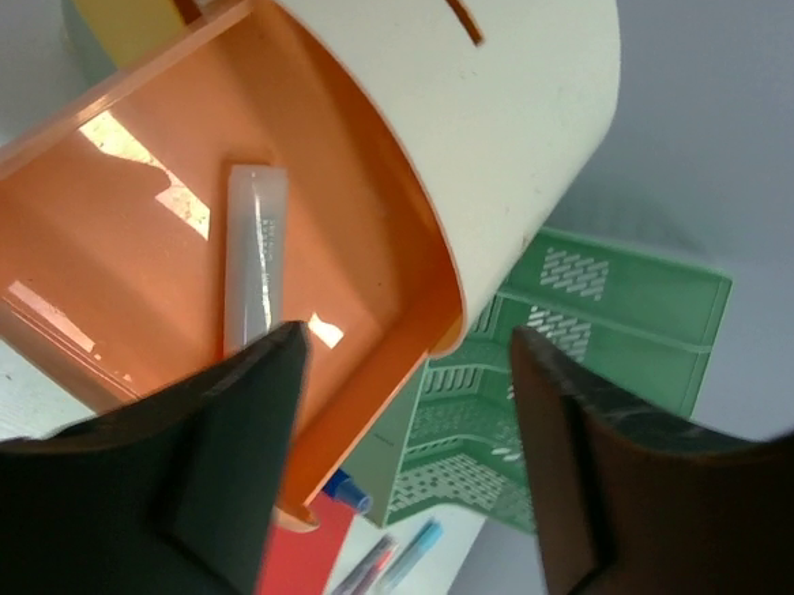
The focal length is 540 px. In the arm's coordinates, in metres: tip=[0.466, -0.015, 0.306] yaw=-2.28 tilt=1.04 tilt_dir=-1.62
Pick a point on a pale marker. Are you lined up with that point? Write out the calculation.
Pale marker: pixel (255, 262)
Spot straight below the gripper: (210, 267)
Offset right in the picture ≈ 0.012 m
Offset up in the picture ≈ 0.001 m
Picture right, in the arm's axes = (cos(yaw), sin(yaw)) = (cos(-2.28), sin(-2.28)) = (-0.651, -0.759)
Picture up, in the arm's axes = (-sin(yaw), cos(yaw)) = (0.759, -0.651)
Move = offset right × picture right + offset up × picture up = 0.012 × (-0.651, -0.759) + 0.001 × (0.759, -0.651) = (-0.007, -0.010) m
New position = tip + move = (0.466, -0.015) + (-0.007, -0.010) = (0.459, -0.025) m
Length of the move = √((-0.007)² + (-0.010)²) = 0.012 m
Lined up (within 0.02 m)? 0.012 < 0.02, so yes
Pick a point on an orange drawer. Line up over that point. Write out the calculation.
Orange drawer: pixel (123, 256)
Spot straight below the gripper: (210, 267)
Offset right in the picture ≈ -0.029 m
Offset up in the picture ≈ 0.011 m
Picture right, in the arm's axes = (cos(yaw), sin(yaw)) = (cos(-2.28), sin(-2.28)) = (-0.651, -0.759)
Picture up, in the arm's axes = (-sin(yaw), cos(yaw)) = (0.759, -0.651)
Move = offset right × picture right + offset up × picture up = -0.029 × (-0.651, -0.759) + 0.011 × (0.759, -0.651) = (0.027, 0.015) m
New position = tip + move = (0.466, -0.015) + (0.027, 0.015) = (0.493, 0.000) m
Length of the move = √(0.027² + 0.015²) = 0.031 m
Lined up before moving (within 0.02 m)? 0.031 ≥ 0.02, so no
